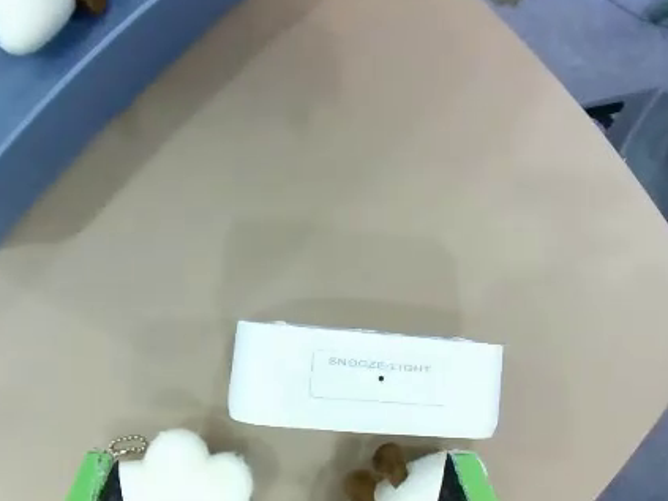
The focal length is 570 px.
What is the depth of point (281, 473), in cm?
33.1
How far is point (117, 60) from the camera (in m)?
0.239
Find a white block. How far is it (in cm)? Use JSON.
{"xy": [300, 378], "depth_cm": 25.8}
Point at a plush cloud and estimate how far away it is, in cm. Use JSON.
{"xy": [188, 493], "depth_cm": 29.3}
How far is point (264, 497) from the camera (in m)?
0.332
